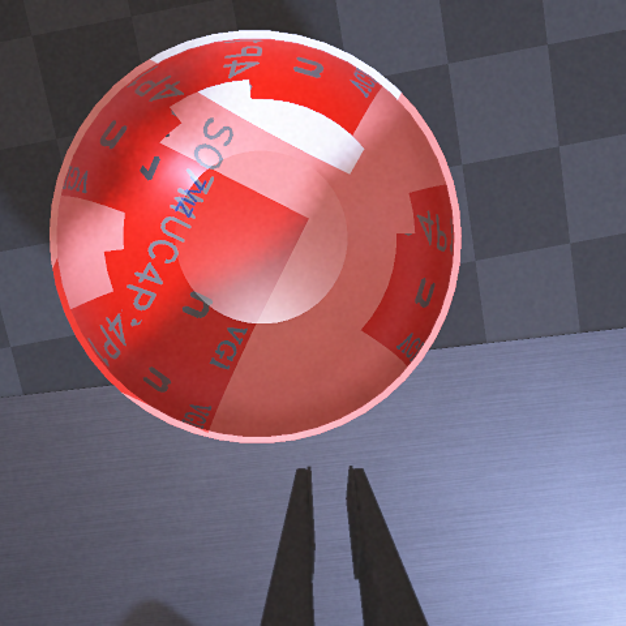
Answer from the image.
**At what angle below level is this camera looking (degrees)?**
80 degrees

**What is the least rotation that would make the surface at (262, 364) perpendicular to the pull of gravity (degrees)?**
41 degrees

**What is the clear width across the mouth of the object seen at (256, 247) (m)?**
0.104 meters

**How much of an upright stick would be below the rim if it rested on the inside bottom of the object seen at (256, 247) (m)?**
0.037 meters

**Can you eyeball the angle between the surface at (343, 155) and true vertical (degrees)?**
51 degrees

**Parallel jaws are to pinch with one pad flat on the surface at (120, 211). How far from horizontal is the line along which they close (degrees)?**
42 degrees

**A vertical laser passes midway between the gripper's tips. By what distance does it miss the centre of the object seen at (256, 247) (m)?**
0.051 meters

